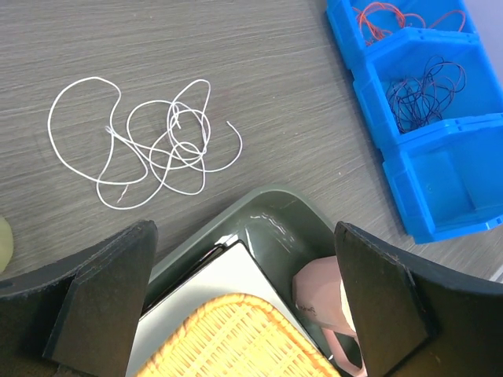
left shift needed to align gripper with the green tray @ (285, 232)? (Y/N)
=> N
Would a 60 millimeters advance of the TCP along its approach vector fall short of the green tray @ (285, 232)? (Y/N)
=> Y
